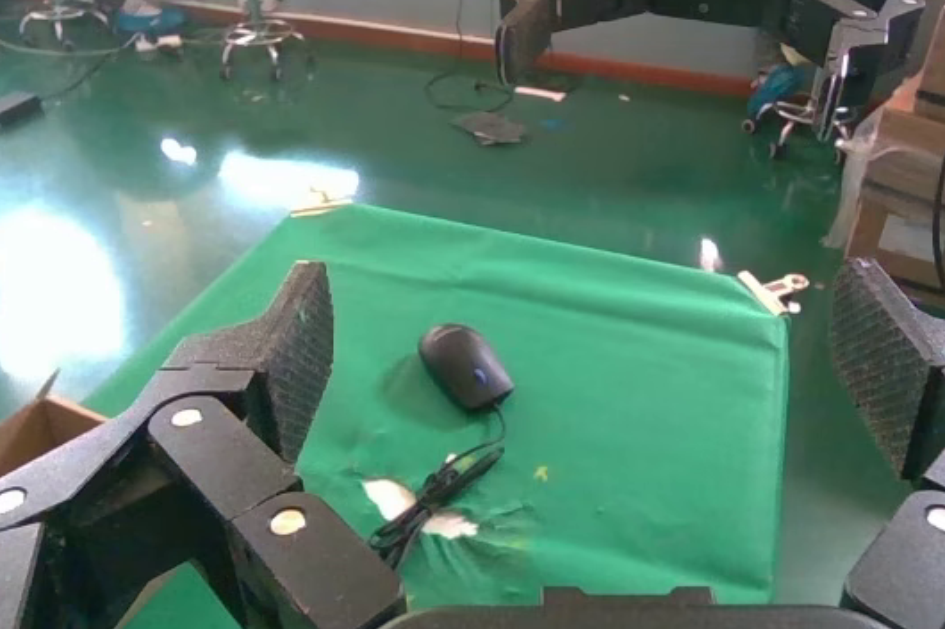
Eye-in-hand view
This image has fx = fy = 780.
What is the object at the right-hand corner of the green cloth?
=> It is a metal clip.
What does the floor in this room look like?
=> The floor is a shiny, dark green surface that reflects bright light.
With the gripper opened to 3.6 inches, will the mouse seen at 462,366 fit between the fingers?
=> yes
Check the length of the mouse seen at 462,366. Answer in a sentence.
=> I'd guess 4 inches.
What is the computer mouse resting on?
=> The mouse is resting on a green cloth.
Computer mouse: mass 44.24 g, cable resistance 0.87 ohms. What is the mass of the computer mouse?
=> The computer mouse has a mass of 44.24 g.
